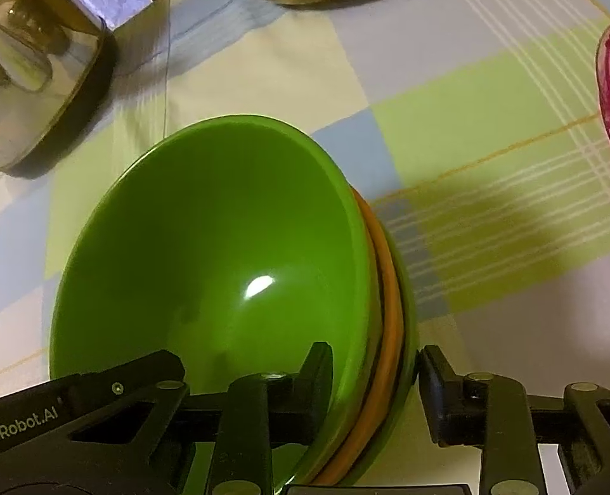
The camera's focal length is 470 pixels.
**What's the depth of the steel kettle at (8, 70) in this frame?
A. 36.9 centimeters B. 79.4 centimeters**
A

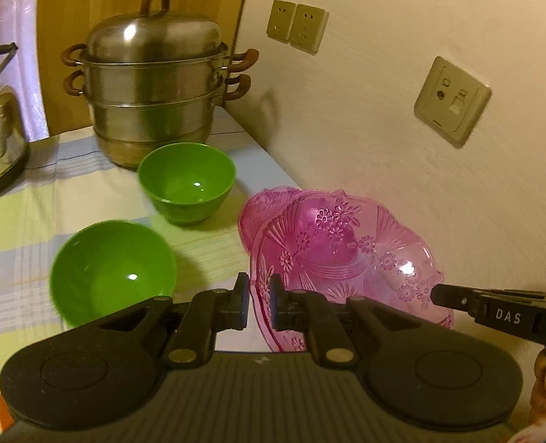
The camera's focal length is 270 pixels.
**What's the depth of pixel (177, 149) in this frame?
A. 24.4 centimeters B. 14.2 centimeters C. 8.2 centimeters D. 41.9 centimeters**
D

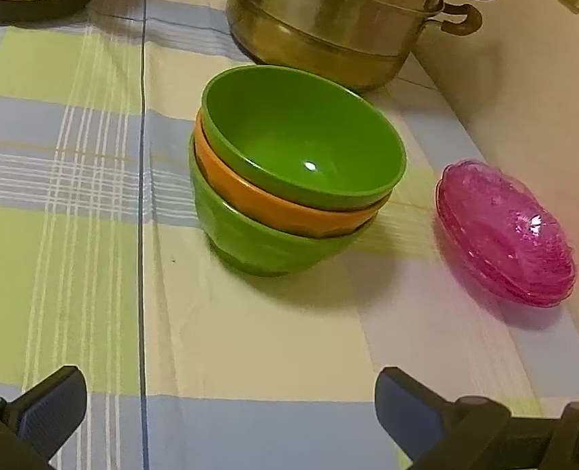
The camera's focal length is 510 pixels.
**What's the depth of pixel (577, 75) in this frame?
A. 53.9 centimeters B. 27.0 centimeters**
A

